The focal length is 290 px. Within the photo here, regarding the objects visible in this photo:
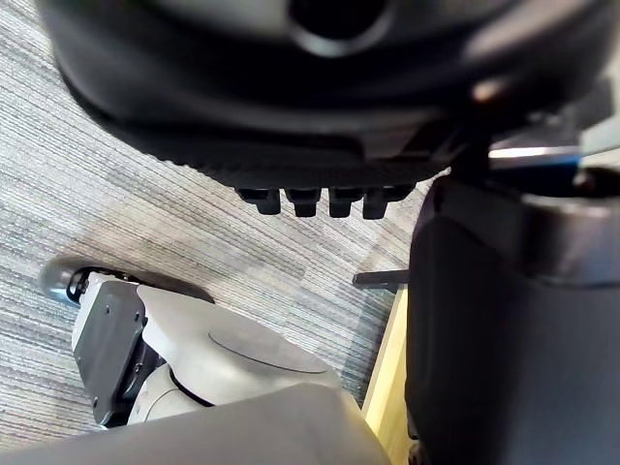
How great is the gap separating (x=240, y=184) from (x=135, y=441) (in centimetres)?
7.0

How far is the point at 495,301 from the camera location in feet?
0.13

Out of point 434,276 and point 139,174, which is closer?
point 434,276

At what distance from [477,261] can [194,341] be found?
0.459ft

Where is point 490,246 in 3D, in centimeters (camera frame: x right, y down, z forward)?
(2.4, 0.0, 4.1)

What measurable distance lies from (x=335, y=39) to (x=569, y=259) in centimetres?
3.7

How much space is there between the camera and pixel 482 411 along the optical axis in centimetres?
3.6

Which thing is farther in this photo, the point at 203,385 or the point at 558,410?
the point at 203,385

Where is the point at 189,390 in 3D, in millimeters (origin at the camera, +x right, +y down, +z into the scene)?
(-59, 64, 130)

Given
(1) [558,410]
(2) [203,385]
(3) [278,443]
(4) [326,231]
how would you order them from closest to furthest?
1. (1) [558,410]
2. (3) [278,443]
3. (2) [203,385]
4. (4) [326,231]

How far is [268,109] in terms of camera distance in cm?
4.1

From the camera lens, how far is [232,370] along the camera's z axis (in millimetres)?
129

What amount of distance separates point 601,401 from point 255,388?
119 millimetres

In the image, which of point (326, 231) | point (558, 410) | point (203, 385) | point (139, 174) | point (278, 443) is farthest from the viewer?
point (326, 231)

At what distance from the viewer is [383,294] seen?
0.54m

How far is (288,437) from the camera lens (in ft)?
0.31

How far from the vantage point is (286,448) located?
3.51 inches

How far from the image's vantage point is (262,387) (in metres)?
0.13

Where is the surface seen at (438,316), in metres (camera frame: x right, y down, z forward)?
(0.019, 0.011, 0.048)

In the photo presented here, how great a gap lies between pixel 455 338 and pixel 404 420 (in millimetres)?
409

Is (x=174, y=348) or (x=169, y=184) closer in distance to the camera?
(x=174, y=348)

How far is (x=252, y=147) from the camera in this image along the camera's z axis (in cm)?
4.6

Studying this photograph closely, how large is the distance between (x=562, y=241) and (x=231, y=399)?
0.420 ft
